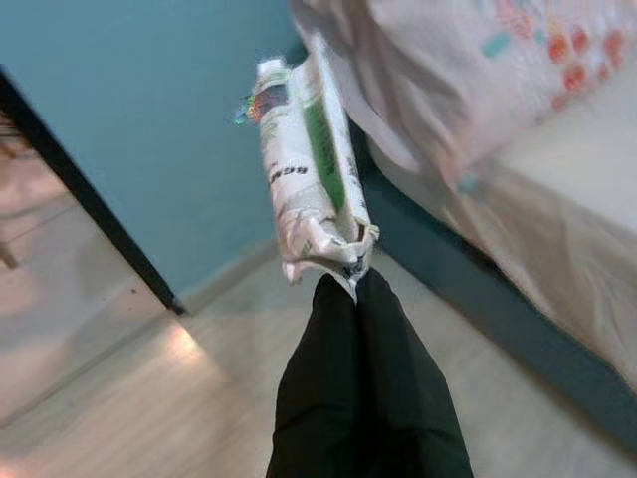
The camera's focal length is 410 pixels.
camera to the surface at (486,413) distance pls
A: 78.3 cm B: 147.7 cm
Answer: A
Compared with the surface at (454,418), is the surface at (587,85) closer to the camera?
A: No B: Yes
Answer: A
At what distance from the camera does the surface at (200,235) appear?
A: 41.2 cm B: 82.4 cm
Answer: B
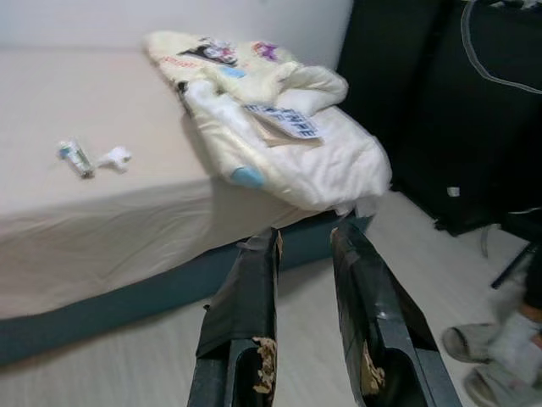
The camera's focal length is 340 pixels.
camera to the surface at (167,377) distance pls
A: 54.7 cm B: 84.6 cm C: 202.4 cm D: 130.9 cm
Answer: B
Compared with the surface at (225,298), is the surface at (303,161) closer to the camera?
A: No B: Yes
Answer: A
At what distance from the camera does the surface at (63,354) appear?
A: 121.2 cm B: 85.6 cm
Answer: B
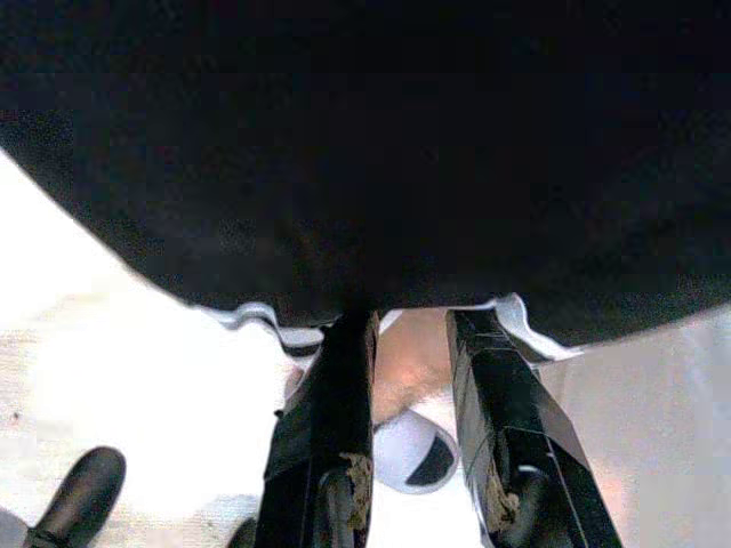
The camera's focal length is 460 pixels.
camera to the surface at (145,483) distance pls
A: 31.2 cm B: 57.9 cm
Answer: B
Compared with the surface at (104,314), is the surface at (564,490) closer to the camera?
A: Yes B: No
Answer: A
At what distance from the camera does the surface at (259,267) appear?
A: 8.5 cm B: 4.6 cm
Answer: A
